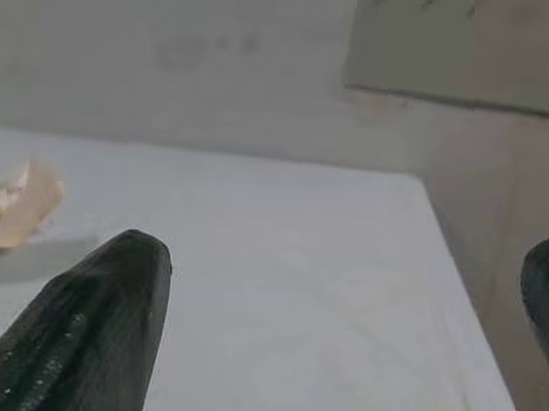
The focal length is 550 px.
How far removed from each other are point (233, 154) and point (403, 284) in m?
0.494

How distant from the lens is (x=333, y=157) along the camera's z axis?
0.865 m

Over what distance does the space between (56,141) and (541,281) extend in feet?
2.865

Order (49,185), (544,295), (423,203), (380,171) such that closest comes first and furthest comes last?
(544,295) < (49,185) < (423,203) < (380,171)

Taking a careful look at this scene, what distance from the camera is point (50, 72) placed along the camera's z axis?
2.944 ft

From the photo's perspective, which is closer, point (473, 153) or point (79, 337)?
point (79, 337)

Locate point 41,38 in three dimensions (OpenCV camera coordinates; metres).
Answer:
(-0.365, -0.261, 0.889)

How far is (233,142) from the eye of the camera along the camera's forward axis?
88.0cm

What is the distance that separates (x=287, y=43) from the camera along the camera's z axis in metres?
0.838

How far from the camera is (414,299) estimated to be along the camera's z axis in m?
0.418

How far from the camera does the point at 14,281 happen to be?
38.2cm

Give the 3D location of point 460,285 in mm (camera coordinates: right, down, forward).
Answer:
(157, 68, 452)

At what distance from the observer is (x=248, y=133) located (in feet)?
2.866

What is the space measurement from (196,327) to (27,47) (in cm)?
72.4

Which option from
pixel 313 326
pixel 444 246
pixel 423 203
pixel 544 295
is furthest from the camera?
pixel 423 203

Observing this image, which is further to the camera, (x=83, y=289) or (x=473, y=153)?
(x=473, y=153)

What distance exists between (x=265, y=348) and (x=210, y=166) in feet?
1.658

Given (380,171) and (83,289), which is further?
(380,171)

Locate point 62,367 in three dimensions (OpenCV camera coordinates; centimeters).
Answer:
(-2.4, 1.8, 6.3)

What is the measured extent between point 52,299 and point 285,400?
234 millimetres

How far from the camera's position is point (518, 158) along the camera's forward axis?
0.822 meters

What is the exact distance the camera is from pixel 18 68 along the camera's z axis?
35.57 inches

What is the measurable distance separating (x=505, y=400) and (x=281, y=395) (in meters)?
0.129
